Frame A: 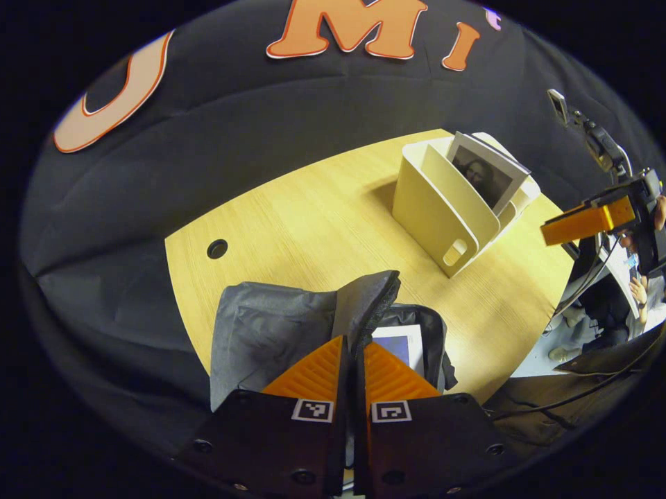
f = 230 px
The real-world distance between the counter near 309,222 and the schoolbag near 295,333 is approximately 287 millimeters.
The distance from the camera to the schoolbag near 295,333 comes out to 346 millimeters.
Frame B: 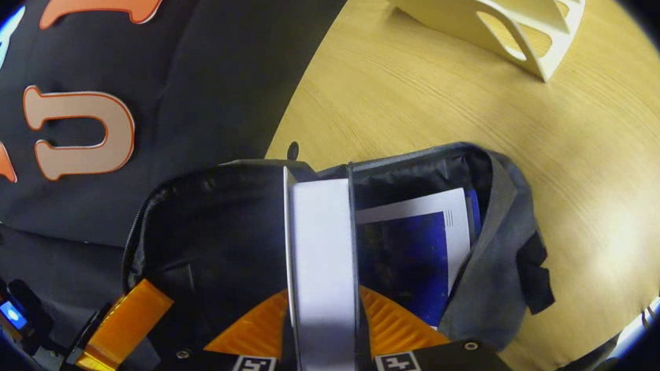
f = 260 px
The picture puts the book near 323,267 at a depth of 119 millimeters.
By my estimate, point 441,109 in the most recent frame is 279 millimeters from the camera.
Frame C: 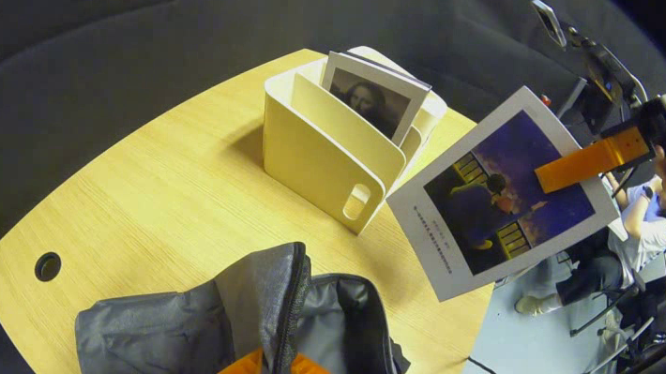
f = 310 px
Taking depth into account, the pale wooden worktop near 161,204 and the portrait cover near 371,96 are 405 millimeters apart.
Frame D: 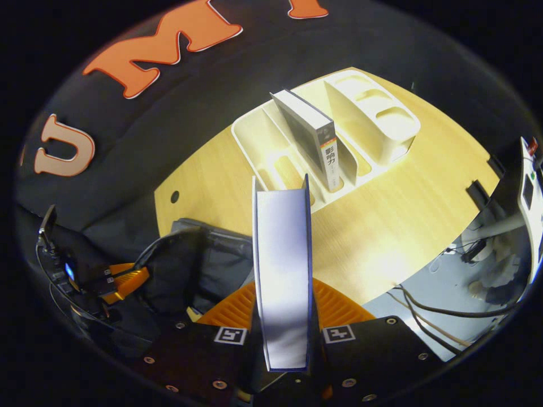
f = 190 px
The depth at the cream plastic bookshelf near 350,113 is 322 millimeters.
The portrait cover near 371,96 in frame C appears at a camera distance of 473 millimeters.
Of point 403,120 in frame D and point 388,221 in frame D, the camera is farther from point 388,221 in frame D.
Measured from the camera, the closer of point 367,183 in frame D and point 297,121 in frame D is point 297,121 in frame D.
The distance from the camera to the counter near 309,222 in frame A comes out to 515 millimeters.
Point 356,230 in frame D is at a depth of 365 millimeters.
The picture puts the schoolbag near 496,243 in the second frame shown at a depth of 182 millimeters.
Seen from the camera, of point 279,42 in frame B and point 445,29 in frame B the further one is point 279,42 in frame B.
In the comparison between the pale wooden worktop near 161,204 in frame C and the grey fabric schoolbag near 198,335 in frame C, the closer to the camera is the grey fabric schoolbag.
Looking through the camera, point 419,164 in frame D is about 333 millimeters away.
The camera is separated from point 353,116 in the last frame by 322 millimeters.
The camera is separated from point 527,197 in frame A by 349 millimeters.
